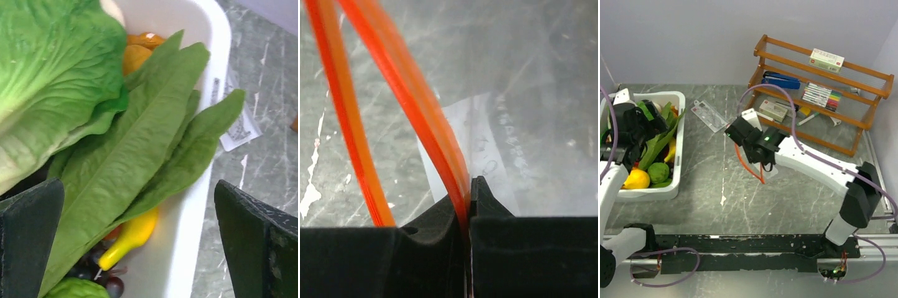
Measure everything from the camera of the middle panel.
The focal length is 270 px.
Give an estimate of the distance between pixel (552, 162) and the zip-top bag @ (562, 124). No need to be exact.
Approximately 49 mm.
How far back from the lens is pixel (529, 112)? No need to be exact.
Approximately 304 mm.
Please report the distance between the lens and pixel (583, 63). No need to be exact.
Approximately 297 mm.
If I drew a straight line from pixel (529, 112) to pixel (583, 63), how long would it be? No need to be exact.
Approximately 87 mm.
